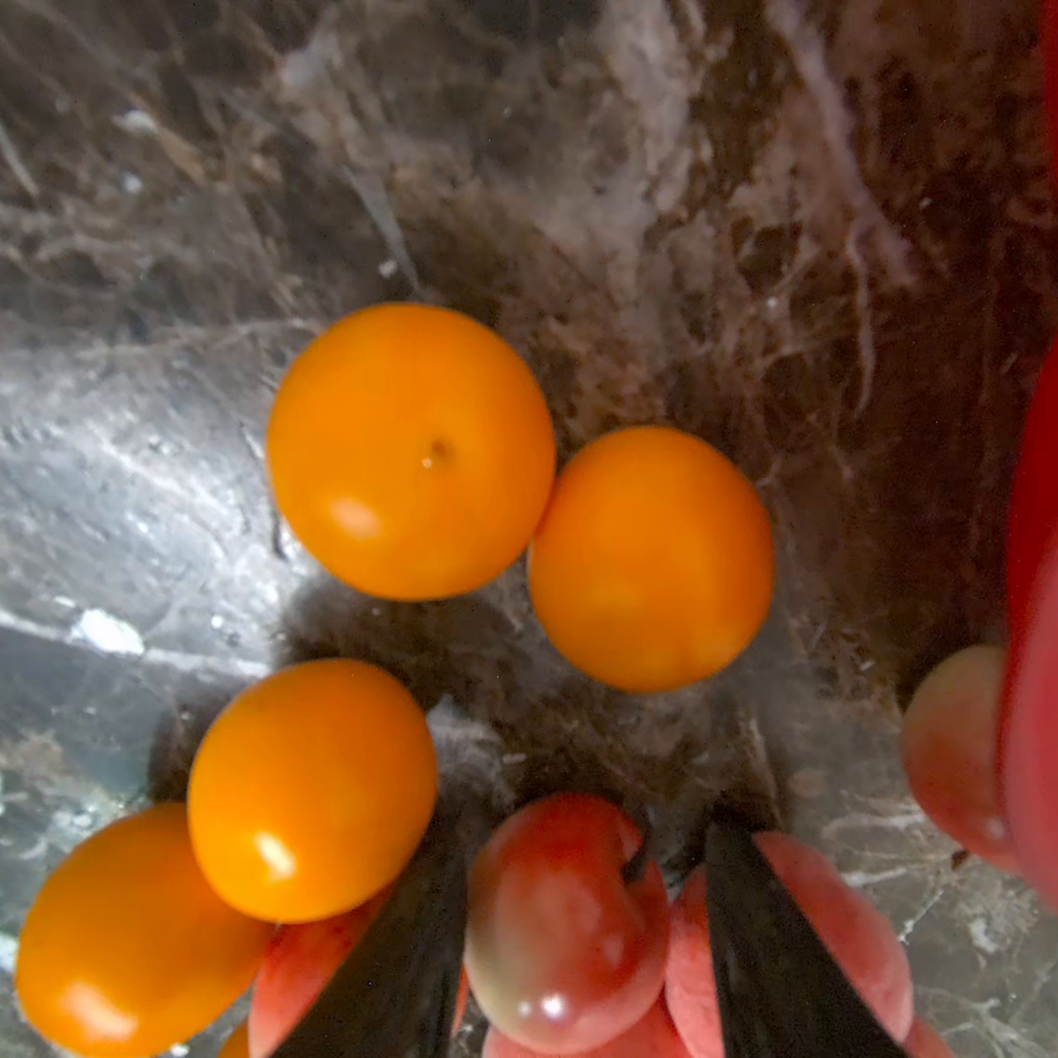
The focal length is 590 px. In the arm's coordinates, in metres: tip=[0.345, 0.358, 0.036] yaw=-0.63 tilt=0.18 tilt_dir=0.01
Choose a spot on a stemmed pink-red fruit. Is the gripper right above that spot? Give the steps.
Stemmed pink-red fruit: at (949, 740)
Where the gripper would land: (588, 864)
Gap right in the image ≈ 0.063 m
Gap up in the image ≈ 0.014 m
Image right, in the arm's axes = (cos(yaw), sin(yaw)) = (cos(-0.63), sin(-0.63)) = (0.808, -0.589)
Image up, in the arm's axes = (-sin(yaw), cos(yaw)) = (0.589, 0.808)
Move = gap right · image right + gap up · image up = 0.063 · (0.808, -0.589) + 0.014 · (0.589, 0.808) = (0.059, -0.026) m
Goal = tip + move = (0.345, 0.358) + (0.059, -0.026) = (0.404, 0.332) m
Length of the move = √(0.059² + (-0.026)²) = 0.064 m
Lined up (within 0.02 m)? 0.064 ≥ 0.02, so no
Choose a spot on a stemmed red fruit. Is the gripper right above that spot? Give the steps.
Stemmed red fruit: at (566, 942)
Where the gripper would land: (588, 864)
Gap right in the image ≈ -0.005 m
Gap up in the image ≈ -0.001 m
Image right, in the arm's axes = (cos(yaw), sin(yaw)) = (cos(-0.63), sin(-0.63)) = (0.808, -0.589)
Image up, in the arm's axes = (-sin(yaw), cos(yaw)) = (0.589, 0.808)
Move = gap right · image right + gap up · image up = -0.005 · (0.808, -0.589) + (-0.001) · (0.589, 0.808) = (-0.005, 0.002) m
Goal = tip + move = (0.345, 0.358) + (-0.005, 0.002) = (0.340, 0.360) m
Length of the move = √((-0.005)² + 0.002²) = 0.005 m
Lined up (within 0.02 m)? 0.005 < 0.02, so yes
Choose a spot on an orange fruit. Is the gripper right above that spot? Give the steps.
Orange fruit: at (413, 450)
Where the gripper would land: (588, 864)
Gap right in the image ≈ -0.020 m
Gap up in the image ≈ 0.066 m
Image right, in the arm's axes = (cos(yaw), sin(yaw)) = (cos(-0.63), sin(-0.63)) = (0.808, -0.589)
Image up, in the arm's axes = (-sin(yaw), cos(yaw)) = (0.589, 0.808)
Move = gap right · image right + gap up · image up = -0.020 · (0.808, -0.589) + 0.066 · (0.589, 0.808) = (0.023, 0.065) m
Goal = tip + move = (0.345, 0.358) + (0.023, 0.065) = (0.368, 0.423) m
Length of the move = √(0.023² + 0.065²) = 0.069 m
Lined up (within 0.02 m)? 0.069 ≥ 0.02, so no
